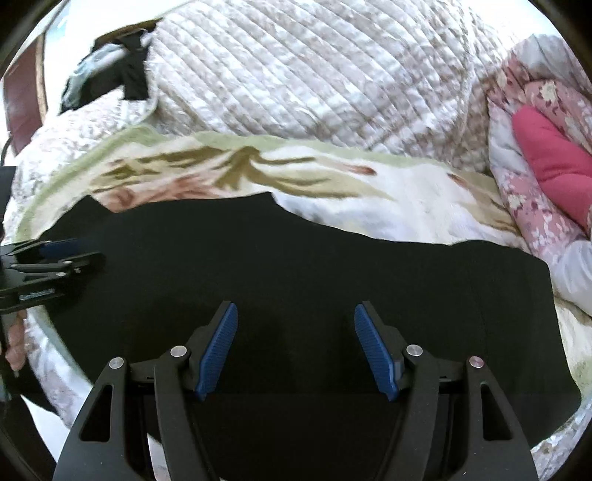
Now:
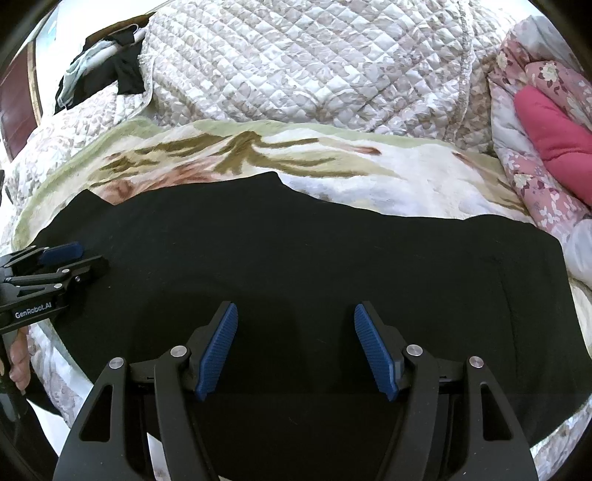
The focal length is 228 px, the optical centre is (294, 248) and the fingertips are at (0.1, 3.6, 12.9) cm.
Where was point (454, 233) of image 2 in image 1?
[440, 256]
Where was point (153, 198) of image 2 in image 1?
[153, 209]
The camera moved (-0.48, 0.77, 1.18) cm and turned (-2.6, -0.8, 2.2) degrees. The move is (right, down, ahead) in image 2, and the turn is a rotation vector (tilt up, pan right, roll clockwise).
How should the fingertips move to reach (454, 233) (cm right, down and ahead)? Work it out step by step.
In image 1: (440, 256)
Lens distortion: too large to triangulate
Depth by eye ≈ 14.4 cm
Right of the camera ≈ 12.3 cm
Down from the camera ≈ -1.1 cm
From the fingertips = (right, down, depth) - fingertips = (12.3, -1.1, 14.4) - (0.1, 3.6, 12.9) = (12.2, -4.7, 1.5) cm
Is that point where the fingertips would close? no
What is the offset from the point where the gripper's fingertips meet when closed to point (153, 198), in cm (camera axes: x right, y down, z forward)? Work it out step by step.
In image 1: (153, 209)
Lens distortion: too large to triangulate
Depth by eye ≈ 20.7 cm
Right of the camera ≈ -15.2 cm
Down from the camera ≈ -5.4 cm
From the fingertips = (right, down, depth) - fingertips = (-15.2, -5.4, 20.7) - (0.1, 3.6, 12.9) = (-15.3, -9.0, 7.8) cm
Is that point where the fingertips would close? no
